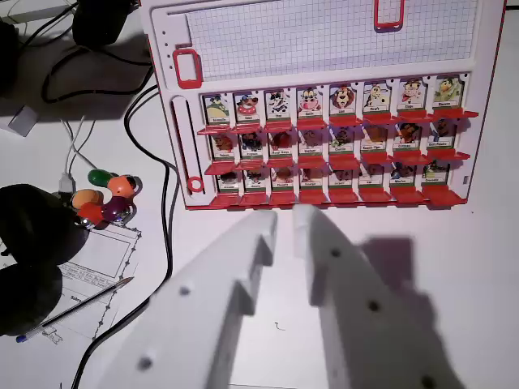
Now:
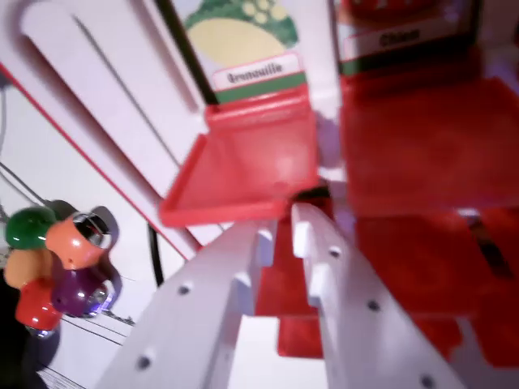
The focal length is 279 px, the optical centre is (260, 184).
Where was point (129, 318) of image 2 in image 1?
[135, 228]
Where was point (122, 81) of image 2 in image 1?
[188, 115]
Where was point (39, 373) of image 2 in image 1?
[59, 265]
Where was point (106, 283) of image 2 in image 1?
[130, 207]
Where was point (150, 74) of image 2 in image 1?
[196, 114]
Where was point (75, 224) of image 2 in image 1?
[126, 177]
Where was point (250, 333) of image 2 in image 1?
[196, 230]
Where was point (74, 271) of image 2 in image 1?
[117, 197]
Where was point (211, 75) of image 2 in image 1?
[208, 118]
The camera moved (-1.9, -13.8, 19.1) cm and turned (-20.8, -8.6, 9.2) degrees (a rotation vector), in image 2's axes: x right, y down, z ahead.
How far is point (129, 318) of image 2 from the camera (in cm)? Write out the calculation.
In image 1: (135, 228)
Lens distortion: small
Without the rotation = (135, 228) rotated by (20.8, 8.6, -9.2) degrees = (183, 141)
Shift in y = 141 − 318 = -177 px
Pixels from centre = 141 − 184 = -43 px
Depth = (focal length × move down − pixels from centre × move ahead) / shift = (279 × (-13.8) − (-43) × 19.1) / (-177) = (-3850.2 − (-821.3)) / (-177) = -3028.9 / (-177) = 17.1 cm
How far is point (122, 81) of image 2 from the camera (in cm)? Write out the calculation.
In image 1: (188, 115)
Lens distortion: small
Without the rotation = (188, 115) rotated by (20.8, 8.6, -9.2) degrees = (203, 8)
Shift in x = 203 − 122 = 81 px
Pixels from centre = 203 − 260 = -57 px
Depth = (focal length × move right − pixels from centre × move ahead) / shift = (279 × (-1.9) − (-57) × 19.1) / 81 = (-530.1 − (-1088.7)) / 81 = 558.6 / 81 = 6.9 cm
